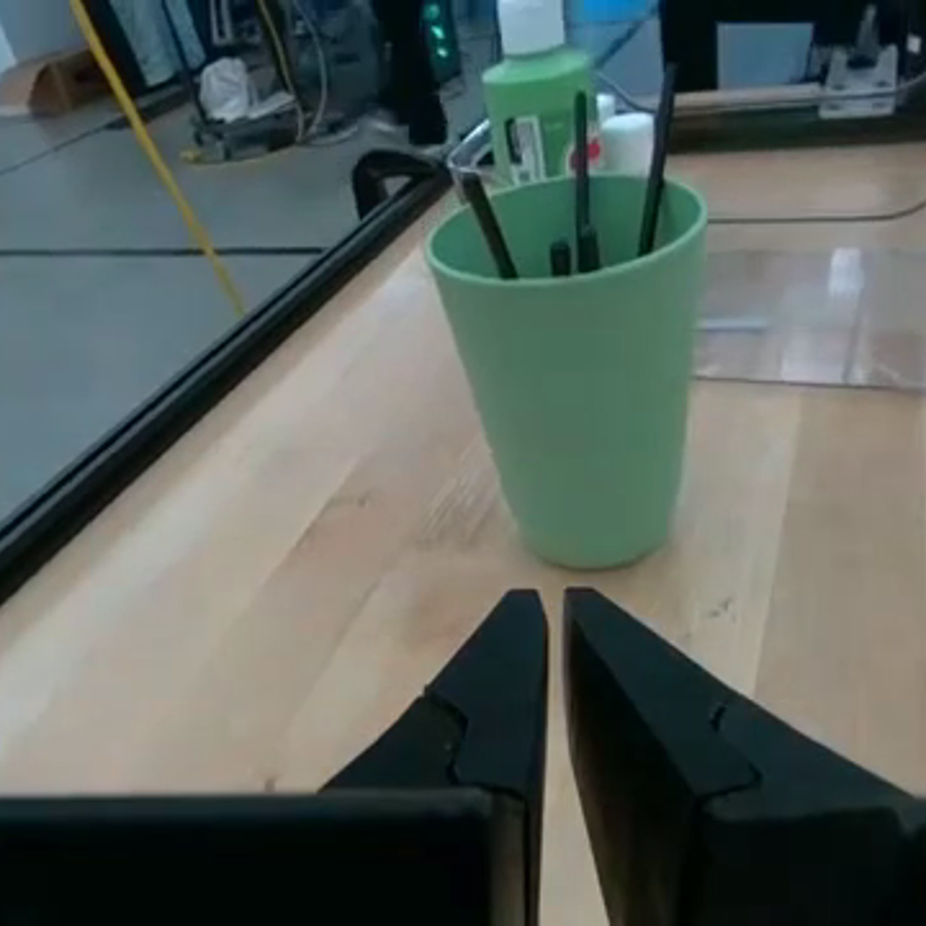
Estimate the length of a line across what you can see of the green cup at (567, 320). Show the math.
Physical span ≈ 13.6 cm
Opposite edges: (567, 178), (567, 564)
Apparent span = 564 − 178 = 386 px
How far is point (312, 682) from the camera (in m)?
0.288
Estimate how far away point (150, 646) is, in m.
0.316
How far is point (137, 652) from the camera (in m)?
0.315
